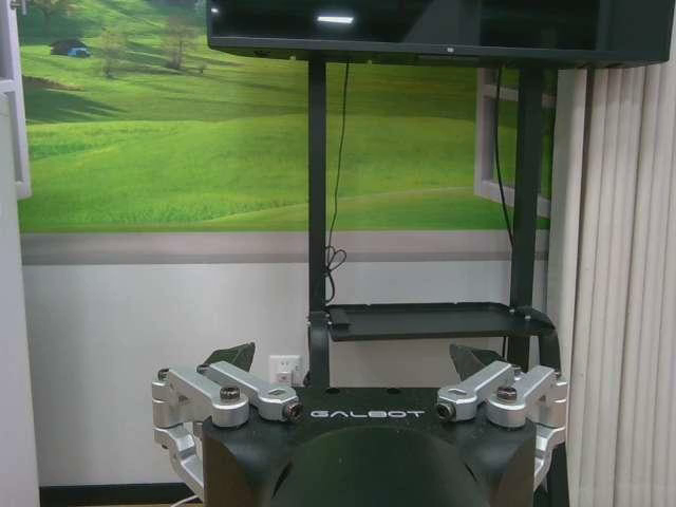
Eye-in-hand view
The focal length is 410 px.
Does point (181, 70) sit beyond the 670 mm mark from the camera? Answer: yes
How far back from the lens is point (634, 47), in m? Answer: 0.86 m
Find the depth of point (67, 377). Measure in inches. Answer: 44 in
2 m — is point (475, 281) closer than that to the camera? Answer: yes
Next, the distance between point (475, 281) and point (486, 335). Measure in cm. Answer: 31 cm
